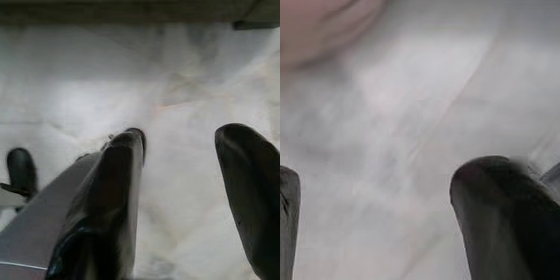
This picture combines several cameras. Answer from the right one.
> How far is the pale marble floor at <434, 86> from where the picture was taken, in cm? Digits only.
63.0
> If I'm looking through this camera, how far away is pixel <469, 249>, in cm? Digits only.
9.8
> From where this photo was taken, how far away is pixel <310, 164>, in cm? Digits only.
63.7
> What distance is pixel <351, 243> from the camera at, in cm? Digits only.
63.0
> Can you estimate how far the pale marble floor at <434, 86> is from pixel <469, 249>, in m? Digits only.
0.540
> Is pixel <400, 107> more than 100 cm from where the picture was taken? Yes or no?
No.
